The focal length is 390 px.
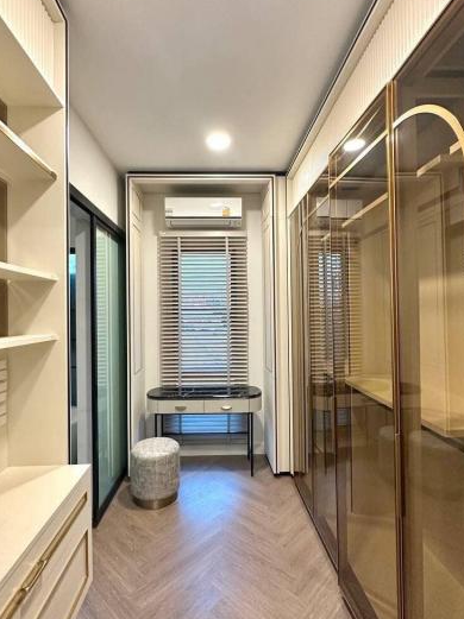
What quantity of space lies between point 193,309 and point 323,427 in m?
1.93

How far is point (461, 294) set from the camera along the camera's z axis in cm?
110

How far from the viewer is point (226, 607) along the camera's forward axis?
1.97m

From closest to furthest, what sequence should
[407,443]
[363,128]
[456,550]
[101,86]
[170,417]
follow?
1. [456,550]
2. [407,443]
3. [363,128]
4. [101,86]
5. [170,417]

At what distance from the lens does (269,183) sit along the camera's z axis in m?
3.51

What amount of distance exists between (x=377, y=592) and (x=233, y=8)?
8.11 feet

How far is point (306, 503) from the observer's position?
292cm

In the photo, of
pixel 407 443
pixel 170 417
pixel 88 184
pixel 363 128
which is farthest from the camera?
pixel 170 417

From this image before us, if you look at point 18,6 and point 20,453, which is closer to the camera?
point 18,6

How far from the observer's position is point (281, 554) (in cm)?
240

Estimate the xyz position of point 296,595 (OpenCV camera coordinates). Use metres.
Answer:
(0.34, 1.51, 2.05)

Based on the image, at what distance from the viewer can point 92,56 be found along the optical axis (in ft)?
6.08

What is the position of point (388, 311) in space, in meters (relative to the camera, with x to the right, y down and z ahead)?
(0.61, 0.01, 1.55)

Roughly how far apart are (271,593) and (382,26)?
268 centimetres

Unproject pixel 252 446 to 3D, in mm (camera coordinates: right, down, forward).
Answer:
(194, 1293, 3676)

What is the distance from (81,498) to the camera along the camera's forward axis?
1.49m

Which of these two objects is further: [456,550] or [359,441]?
[359,441]

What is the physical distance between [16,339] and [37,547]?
63 cm

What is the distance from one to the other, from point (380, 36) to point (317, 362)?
1.75 metres

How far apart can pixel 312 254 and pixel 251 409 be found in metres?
1.67

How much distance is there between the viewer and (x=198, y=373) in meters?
3.94

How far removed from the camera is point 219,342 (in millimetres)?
3963

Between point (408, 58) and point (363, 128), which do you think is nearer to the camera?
point (408, 58)
